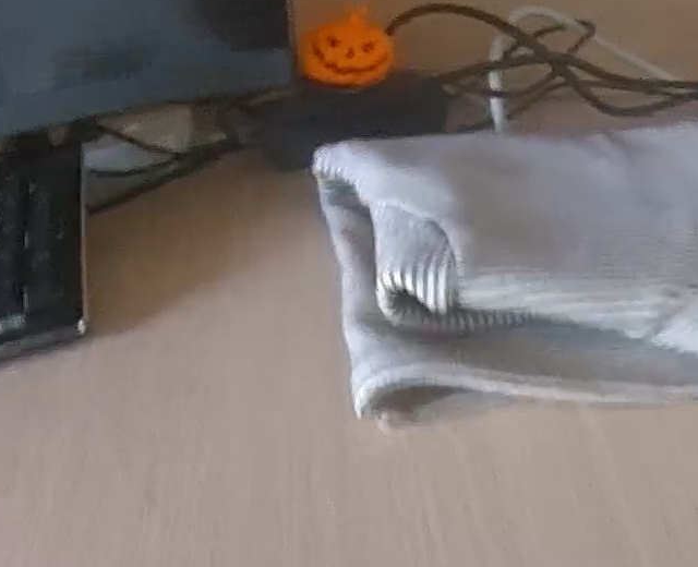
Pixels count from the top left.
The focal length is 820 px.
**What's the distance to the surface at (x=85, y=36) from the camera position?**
34.8cm.

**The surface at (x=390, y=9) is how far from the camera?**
Around 51.6cm.

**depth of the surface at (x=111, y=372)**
Depth: 33.9cm.

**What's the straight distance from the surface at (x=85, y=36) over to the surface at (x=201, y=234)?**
It's about 12.8cm.

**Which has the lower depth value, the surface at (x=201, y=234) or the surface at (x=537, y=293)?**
The surface at (x=537, y=293) is closer.

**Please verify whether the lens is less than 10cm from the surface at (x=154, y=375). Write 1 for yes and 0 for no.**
0

